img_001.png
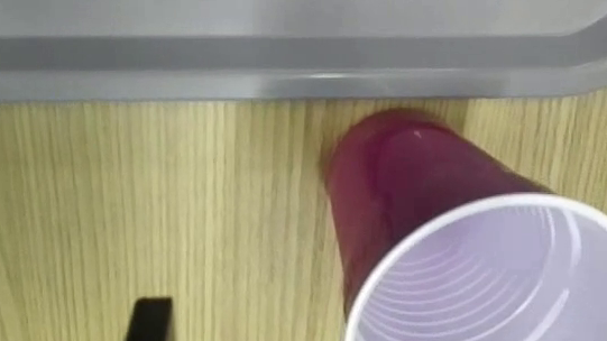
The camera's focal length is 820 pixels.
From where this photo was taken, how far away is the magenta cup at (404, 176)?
~26.8 cm
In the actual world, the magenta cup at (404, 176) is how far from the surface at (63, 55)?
~13.1 cm
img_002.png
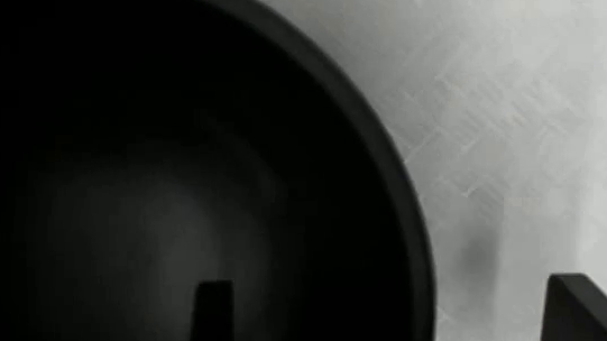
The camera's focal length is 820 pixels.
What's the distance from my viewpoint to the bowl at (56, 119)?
~18.5 cm
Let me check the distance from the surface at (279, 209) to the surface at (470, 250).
~4.9 cm
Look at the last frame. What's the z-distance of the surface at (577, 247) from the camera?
~20.4 cm
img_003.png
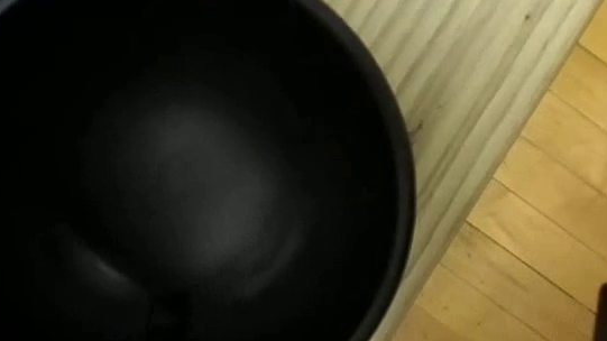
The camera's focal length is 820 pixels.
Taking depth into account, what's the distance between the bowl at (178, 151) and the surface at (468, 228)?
~79.9 cm
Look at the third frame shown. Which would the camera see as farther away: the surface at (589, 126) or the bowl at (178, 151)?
The surface at (589, 126)
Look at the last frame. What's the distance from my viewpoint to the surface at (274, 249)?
~24.5 cm
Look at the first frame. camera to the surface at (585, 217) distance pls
~23.1 cm
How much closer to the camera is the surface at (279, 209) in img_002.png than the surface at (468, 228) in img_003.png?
81.5 cm
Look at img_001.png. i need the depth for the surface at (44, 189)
~32.7 cm
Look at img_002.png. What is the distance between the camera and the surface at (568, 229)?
~20.3 cm
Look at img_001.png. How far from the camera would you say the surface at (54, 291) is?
~34.6 cm
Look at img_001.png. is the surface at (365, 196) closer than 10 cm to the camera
No
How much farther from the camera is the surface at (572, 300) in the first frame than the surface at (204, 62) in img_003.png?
4.3 cm
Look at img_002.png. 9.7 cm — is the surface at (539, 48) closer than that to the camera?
No
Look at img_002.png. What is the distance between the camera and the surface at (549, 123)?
~20.0 cm
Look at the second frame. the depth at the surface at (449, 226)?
~20.1 cm
